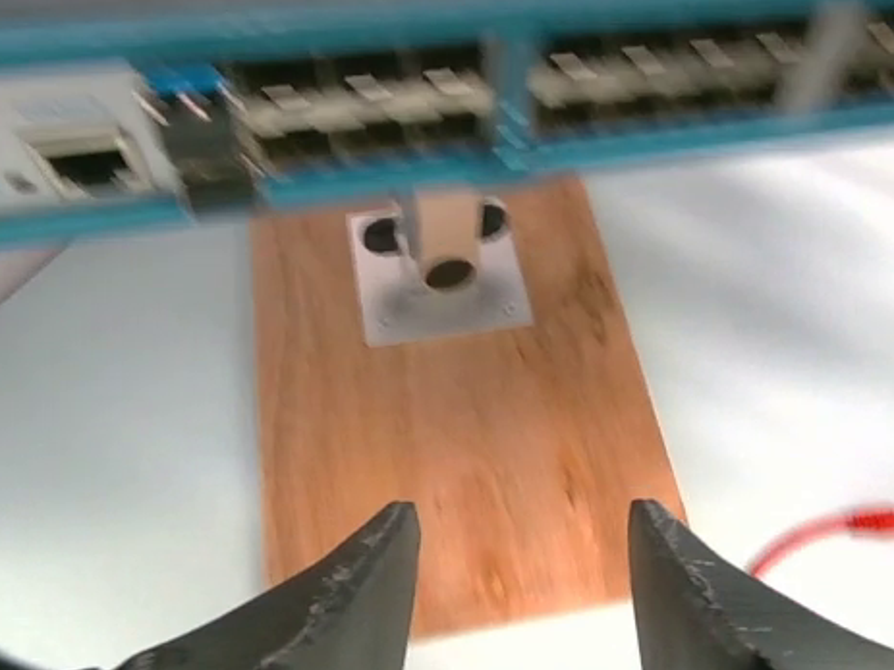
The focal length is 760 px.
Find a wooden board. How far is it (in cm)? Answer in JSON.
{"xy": [520, 435], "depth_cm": 41.4}
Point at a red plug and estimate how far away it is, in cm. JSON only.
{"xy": [885, 522], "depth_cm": 42.2}
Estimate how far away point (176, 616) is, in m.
0.37
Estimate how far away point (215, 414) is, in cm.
42.0
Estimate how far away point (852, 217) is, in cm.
52.9
